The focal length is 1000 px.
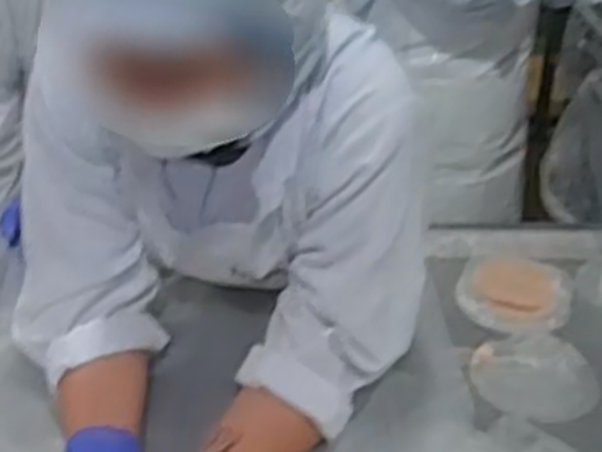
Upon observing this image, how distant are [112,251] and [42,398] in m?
0.156

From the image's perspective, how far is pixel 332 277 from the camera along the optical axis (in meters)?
0.923

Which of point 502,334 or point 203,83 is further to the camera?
point 502,334

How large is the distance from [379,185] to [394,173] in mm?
17

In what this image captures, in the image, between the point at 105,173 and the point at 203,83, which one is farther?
the point at 105,173

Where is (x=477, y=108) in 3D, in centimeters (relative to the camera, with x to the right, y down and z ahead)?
(28.9, -19.6, 167.5)

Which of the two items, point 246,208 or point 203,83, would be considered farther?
point 246,208

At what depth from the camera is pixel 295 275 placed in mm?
971

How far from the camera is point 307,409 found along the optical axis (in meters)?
0.916

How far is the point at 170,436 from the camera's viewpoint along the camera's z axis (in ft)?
3.074

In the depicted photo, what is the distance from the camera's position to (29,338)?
979mm

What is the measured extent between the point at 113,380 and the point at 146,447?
2.69 inches

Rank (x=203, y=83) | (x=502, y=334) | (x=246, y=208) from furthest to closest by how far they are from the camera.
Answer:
1. (x=502, y=334)
2. (x=246, y=208)
3. (x=203, y=83)

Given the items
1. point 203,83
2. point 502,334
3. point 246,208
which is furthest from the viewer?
point 502,334

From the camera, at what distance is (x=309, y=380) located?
0.916 metres

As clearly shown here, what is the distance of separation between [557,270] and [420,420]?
13.22 inches

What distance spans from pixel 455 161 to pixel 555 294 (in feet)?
1.875

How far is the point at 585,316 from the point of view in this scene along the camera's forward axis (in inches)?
44.89

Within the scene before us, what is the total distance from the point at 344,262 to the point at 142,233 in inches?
8.97

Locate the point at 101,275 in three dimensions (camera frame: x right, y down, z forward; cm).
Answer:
(-19.8, 4.9, 97.3)

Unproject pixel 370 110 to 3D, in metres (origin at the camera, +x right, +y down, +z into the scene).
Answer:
(0.059, -0.100, 0.868)

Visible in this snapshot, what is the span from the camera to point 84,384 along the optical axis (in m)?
0.923

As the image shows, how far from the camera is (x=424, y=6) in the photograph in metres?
1.530
